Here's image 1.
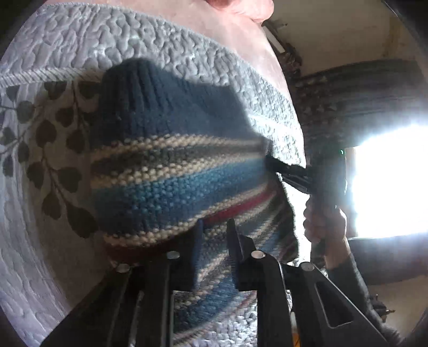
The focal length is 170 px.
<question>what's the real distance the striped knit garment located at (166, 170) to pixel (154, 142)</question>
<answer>2.1 cm</answer>
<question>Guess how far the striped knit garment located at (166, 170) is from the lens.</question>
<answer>About 10.6 cm from the camera.</answer>
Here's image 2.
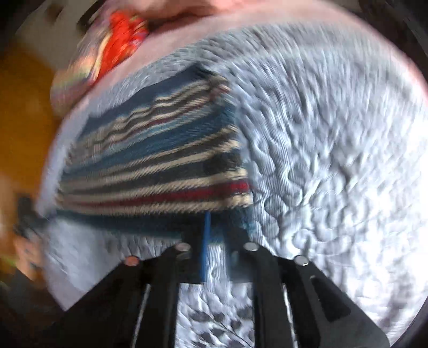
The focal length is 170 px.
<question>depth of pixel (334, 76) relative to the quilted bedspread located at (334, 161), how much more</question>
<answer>That's about 3.2 cm.</answer>
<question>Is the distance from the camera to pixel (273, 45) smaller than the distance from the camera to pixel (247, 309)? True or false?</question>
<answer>False</answer>
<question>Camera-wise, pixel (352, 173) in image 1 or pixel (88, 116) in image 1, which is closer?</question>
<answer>Should be pixel (88, 116) in image 1.</answer>
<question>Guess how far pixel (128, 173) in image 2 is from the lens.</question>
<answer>Its depth is about 18.7 cm.</answer>
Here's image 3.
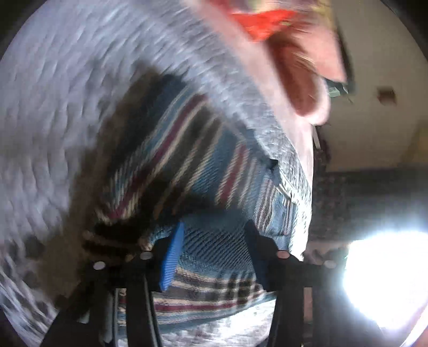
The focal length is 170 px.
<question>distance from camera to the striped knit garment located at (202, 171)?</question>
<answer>Roughly 22.0 cm.</answer>
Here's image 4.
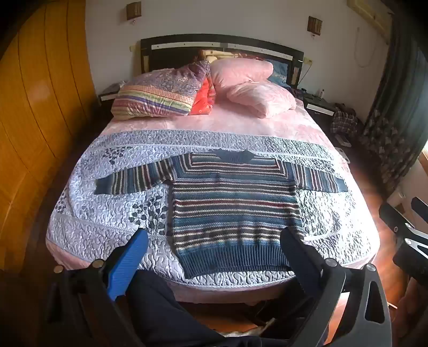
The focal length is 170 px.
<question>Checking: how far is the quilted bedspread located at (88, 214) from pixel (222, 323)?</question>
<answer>My estimate is 90.1 cm.</answer>
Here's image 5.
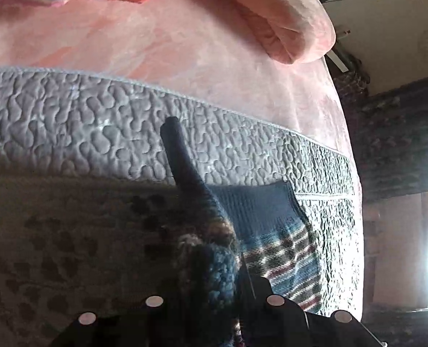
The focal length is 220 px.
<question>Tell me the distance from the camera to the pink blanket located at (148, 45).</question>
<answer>Somewhere near 34.0 cm.</answer>
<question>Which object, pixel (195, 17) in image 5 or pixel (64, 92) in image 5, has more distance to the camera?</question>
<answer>Farther: pixel (195, 17) in image 5</answer>
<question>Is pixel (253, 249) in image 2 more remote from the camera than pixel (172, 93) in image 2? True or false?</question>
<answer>False</answer>
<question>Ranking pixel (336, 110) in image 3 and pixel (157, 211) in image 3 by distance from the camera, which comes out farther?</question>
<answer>Pixel (336, 110) in image 3, it's more distant.</answer>
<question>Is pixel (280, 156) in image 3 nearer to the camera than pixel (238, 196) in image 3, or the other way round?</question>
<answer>That would be pixel (238, 196) in image 3.</answer>
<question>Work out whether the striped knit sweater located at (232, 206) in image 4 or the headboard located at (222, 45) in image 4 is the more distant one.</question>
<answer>the headboard</answer>
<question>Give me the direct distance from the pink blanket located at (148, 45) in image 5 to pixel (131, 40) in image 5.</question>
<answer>My estimate is 3.3 cm.</answer>
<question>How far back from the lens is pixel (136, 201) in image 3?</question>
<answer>About 15.3 cm.</answer>
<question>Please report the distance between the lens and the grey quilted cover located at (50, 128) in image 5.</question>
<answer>Estimated at 21.4 cm.</answer>
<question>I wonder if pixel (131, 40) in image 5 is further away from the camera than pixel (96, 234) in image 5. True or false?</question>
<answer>True</answer>
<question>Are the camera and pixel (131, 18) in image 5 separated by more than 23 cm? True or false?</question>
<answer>True</answer>
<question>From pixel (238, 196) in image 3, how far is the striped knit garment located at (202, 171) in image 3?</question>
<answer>It's about 9.0 cm.</answer>
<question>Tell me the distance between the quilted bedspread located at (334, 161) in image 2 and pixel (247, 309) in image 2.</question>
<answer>Somewhere around 18.7 cm.</answer>
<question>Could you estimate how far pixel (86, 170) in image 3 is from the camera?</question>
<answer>About 11.9 cm from the camera.</answer>
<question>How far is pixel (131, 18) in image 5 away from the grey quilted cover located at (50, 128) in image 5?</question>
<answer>roughly 26.9 cm</answer>
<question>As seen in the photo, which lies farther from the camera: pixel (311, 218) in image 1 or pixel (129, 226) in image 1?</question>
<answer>Probably pixel (311, 218) in image 1.</answer>
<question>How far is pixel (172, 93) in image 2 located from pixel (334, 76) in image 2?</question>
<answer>26.8 cm or so.</answer>
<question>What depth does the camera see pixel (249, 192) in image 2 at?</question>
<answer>I'd estimate 16.9 cm.</answer>
